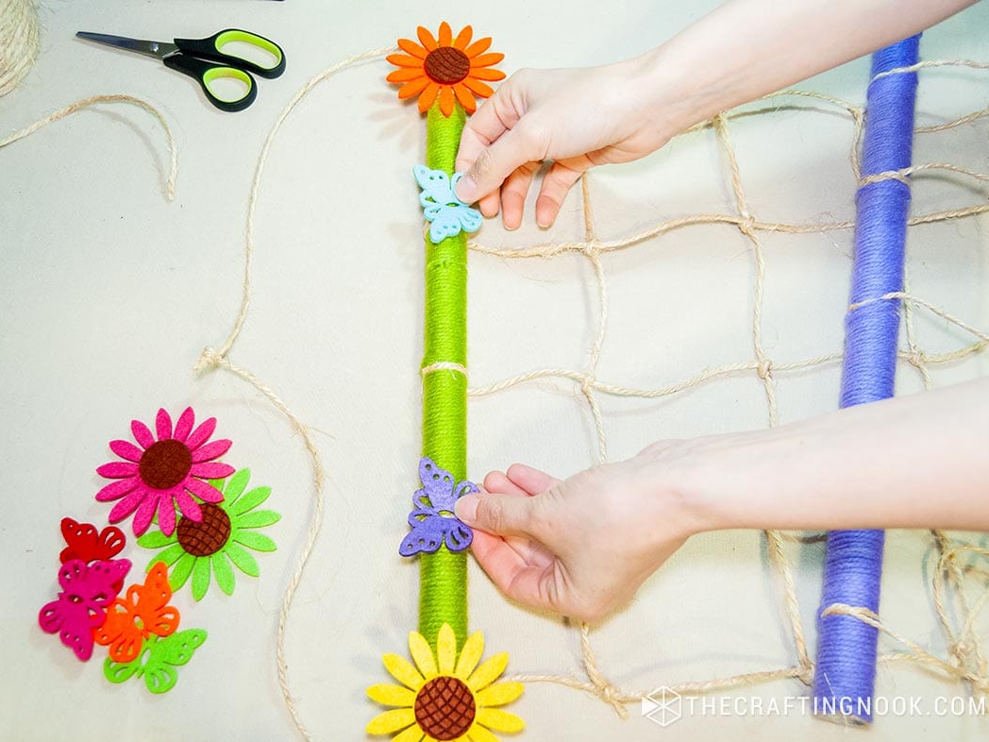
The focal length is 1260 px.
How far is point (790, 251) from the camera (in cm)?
93.0
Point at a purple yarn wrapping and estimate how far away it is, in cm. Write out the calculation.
Position in the image: (870, 380)
Edges: (842, 709), (904, 41)
Size in the image = √((904 - 842)² + (709 - 41)²) = 671 px
Real size ≈ 46.1 cm
Depth = focal length × real size / size in the image = 1260 × 46.1 / 671 = 86.6 cm
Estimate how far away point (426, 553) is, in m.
0.822
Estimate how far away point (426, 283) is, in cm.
91.5
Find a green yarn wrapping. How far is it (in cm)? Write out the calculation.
Position in the image: (444, 389)
Edges: (431, 643), (444, 117)
Size in the image = √((444 - 431)² + (643 - 117)²) = 526 px
Real size ≈ 35.9 cm
Depth = focal length × real size / size in the image = 1260 × 35.9 / 526 = 86.0 cm
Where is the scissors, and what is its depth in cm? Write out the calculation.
Position in the image: (208, 52)
Edges: (78, 37), (280, 75)
Size in the image = √((280 - 78)² + (75 - 37)²) = 206 px
Real size ≈ 16.2 cm
Depth = focal length × real size / size in the image = 1260 × 16.2 / 206 = 99.1 cm
